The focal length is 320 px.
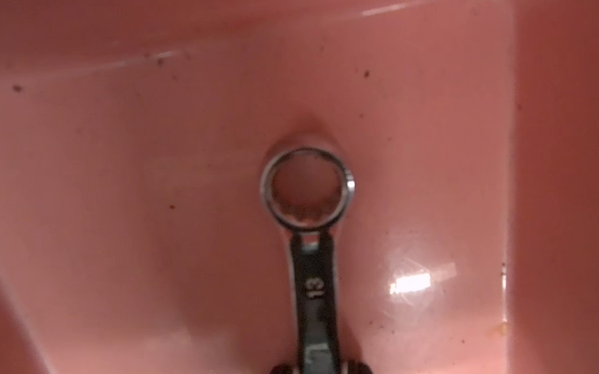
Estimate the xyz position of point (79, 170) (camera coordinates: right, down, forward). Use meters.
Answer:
(-0.048, -0.003, 0.075)

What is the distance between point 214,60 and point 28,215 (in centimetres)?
5.5

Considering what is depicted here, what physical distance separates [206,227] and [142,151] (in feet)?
0.07

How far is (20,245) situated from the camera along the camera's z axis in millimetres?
81

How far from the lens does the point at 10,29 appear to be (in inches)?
2.67

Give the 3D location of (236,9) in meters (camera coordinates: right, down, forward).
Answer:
(-0.012, -0.033, 0.065)

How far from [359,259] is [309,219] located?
17 mm

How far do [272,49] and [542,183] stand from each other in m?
0.07

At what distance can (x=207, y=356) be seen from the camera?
0.09 metres

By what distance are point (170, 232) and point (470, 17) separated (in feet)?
0.26

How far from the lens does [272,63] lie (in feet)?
0.22

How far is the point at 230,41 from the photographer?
67 mm

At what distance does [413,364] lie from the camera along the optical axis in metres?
0.09

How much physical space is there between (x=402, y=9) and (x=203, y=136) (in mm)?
48

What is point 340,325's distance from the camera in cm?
8.6

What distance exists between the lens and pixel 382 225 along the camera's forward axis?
0.08 metres

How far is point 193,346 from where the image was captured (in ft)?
0.29

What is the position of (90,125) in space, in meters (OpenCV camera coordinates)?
(-0.044, -0.012, 0.073)
